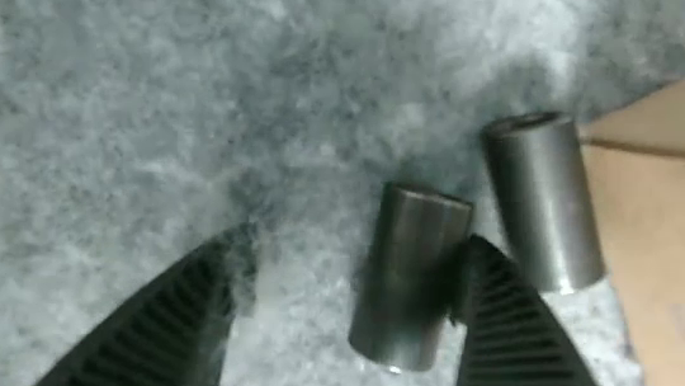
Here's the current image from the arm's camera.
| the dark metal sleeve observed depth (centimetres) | 12 |
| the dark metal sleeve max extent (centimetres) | 4 |
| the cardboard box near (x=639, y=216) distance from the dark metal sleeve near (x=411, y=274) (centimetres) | 5 |
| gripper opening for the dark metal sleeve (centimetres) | 2 |
